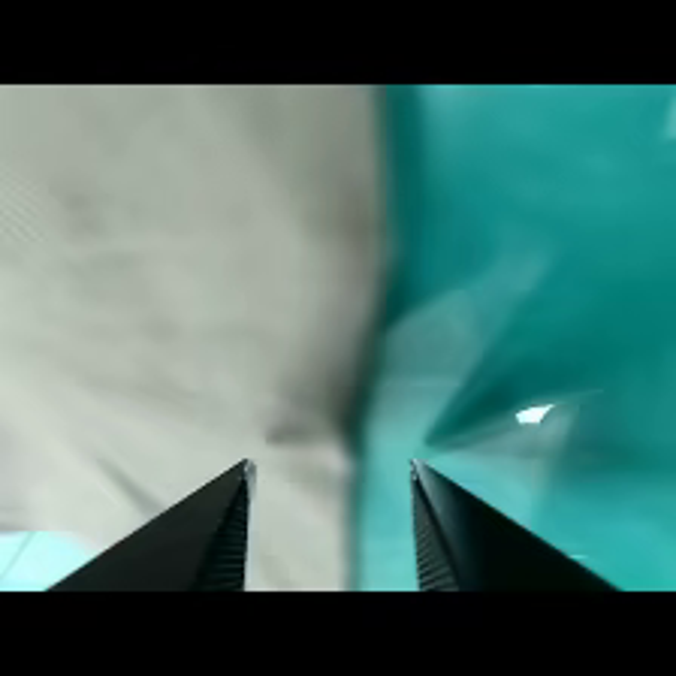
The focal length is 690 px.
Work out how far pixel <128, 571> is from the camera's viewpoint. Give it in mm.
110 mm
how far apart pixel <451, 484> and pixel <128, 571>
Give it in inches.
2.8 in
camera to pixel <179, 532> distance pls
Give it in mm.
125 mm
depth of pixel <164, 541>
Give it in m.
0.122 m
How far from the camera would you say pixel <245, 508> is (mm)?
158 mm
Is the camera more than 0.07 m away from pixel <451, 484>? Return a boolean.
True
